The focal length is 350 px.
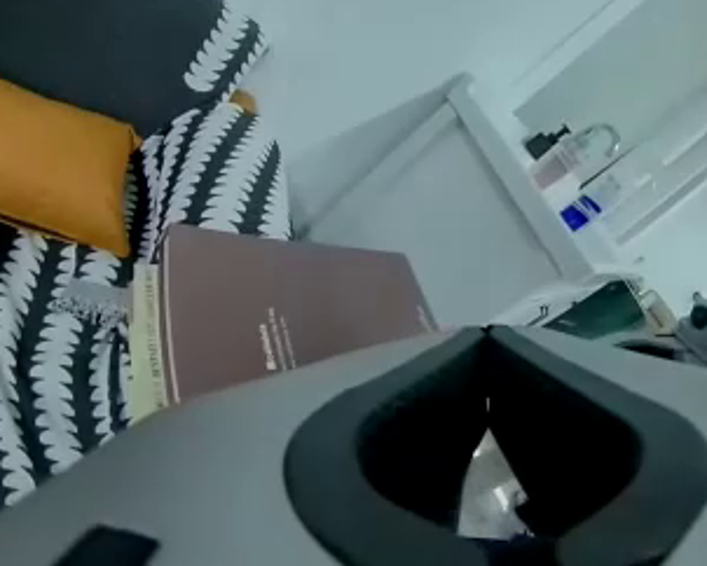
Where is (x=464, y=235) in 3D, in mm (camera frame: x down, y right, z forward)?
(-89, 214, 677)

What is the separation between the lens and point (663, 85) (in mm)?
1052

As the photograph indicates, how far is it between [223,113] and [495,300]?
544 mm

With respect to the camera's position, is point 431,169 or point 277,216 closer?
point 277,216

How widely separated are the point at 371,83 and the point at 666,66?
1.442 m

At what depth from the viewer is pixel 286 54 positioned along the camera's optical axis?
0.548m

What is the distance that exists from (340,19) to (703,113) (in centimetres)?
237.6

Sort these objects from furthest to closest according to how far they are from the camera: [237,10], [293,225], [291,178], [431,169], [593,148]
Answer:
1. [293,225]
2. [291,178]
3. [431,169]
4. [593,148]
5. [237,10]

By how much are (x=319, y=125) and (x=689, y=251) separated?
436.3cm

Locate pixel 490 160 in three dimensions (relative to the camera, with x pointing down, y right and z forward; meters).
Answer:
(-0.231, 0.256, 0.618)

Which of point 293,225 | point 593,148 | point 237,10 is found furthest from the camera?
point 293,225

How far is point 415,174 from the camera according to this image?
77.4 centimetres

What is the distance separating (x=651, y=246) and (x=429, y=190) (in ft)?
13.162

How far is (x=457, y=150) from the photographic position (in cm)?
68.2

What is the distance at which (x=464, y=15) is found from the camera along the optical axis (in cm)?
51.1

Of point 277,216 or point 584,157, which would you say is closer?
point 277,216

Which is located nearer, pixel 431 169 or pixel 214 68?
pixel 214 68

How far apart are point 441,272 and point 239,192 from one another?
1.422 feet

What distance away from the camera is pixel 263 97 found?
61.9 centimetres

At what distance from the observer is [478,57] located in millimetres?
609

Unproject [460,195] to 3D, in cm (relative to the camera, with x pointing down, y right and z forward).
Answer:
(-17.3, 21.0, 68.3)

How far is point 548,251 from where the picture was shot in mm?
537

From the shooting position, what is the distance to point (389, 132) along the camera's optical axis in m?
0.770
